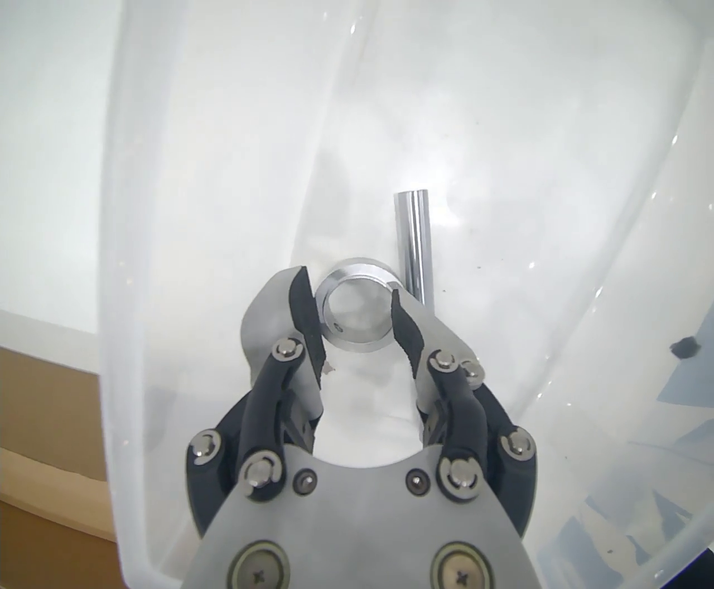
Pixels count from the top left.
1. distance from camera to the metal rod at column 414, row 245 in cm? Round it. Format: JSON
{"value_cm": 14}
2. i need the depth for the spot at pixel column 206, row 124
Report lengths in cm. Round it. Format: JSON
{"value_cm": 12}
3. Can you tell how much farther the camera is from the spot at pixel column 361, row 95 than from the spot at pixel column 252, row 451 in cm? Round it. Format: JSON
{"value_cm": 5}
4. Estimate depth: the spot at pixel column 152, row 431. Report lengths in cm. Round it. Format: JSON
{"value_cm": 18}
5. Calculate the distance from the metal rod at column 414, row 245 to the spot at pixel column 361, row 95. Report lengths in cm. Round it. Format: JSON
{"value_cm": 7}
